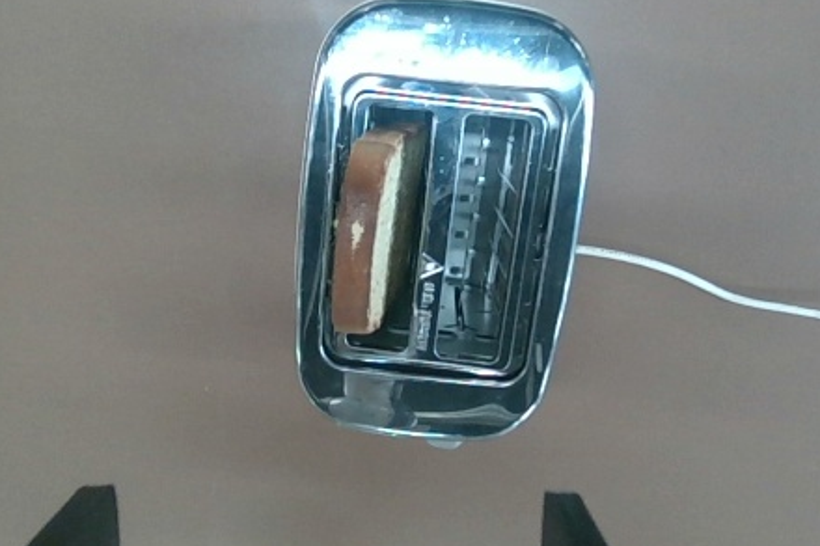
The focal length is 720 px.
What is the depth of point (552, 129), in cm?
38.5
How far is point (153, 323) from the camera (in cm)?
61.4
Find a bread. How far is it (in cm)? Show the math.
Position in the image: (382, 181)
Opposite edges: (364, 332), (387, 127)
Size in the image = sqrt((387 - 364)^2 + (332 - 127)^2) = 206 px
Physical size: about 10.7 cm
Depth = focal length * physical size / size in the image = 720 * 10.7 / 206 = 37.4 cm
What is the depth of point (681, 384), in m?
0.598
